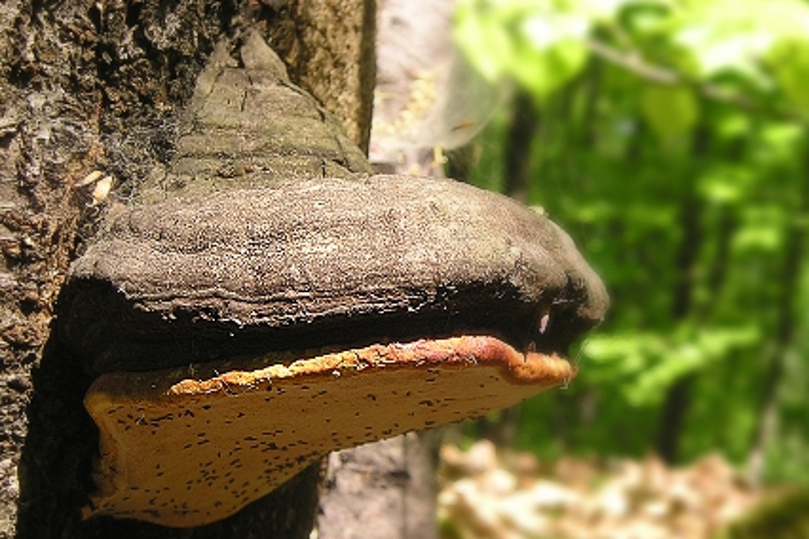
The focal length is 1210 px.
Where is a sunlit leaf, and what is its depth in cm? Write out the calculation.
Location: (669, 111)
Edge pixels: (642, 92), (692, 128)
Size in the image = √((692 − 642)² + (128 − 92)²) = 62 px
True size ≈ 5.1 cm
Depth = focal length × true size / size in the image = 1210 × 5.1 / 62 = 99.5 cm
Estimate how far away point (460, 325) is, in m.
0.416
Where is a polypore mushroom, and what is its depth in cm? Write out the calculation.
Location: (302, 306)
Edge pixels: (75, 352), (572, 245)
Size in the image = √((572 − 75)² + (352 − 245)²) = 508 px
True size ≈ 17.6 cm
Depth = focal length × true size / size in the image = 1210 × 17.6 / 508 = 41.9 cm
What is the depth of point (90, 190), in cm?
45.1
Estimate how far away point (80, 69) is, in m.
0.451
